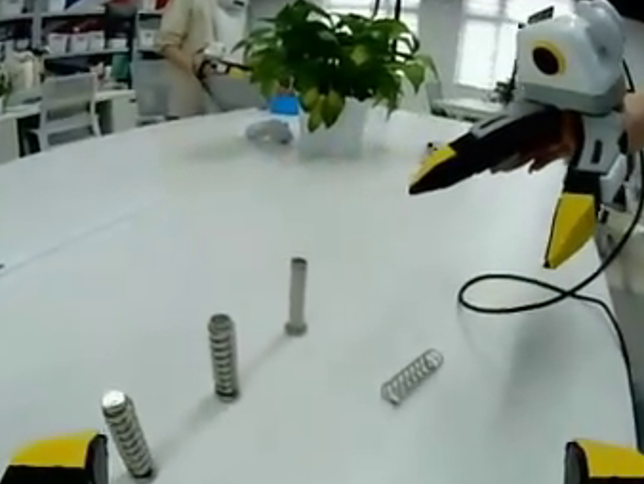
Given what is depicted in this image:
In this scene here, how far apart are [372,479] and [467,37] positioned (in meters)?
5.675

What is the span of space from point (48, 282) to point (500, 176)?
32.98 inches

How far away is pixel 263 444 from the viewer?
19.8 centimetres

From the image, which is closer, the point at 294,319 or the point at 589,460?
the point at 589,460

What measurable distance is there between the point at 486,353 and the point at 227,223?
0.323 m

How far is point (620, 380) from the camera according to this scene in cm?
24.2

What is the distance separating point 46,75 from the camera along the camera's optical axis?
4039mm

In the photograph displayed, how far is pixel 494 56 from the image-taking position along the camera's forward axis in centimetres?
457.0

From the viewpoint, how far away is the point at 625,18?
3.348 metres

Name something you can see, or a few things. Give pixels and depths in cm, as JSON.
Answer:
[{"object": "potted plant", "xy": [340, 67], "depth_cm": 70.4}]

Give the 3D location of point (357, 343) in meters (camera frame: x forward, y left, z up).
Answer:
(0.285, -0.025, -0.074)

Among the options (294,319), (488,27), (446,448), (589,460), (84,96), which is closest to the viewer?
(589,460)

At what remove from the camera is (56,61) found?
408.2 centimetres

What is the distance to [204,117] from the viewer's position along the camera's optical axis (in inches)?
52.24

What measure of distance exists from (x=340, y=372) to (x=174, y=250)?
0.771ft

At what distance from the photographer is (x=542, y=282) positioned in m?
0.380

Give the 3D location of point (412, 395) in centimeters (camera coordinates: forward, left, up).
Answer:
(23.8, -5.7, -9.8)

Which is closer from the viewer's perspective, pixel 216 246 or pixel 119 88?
pixel 216 246
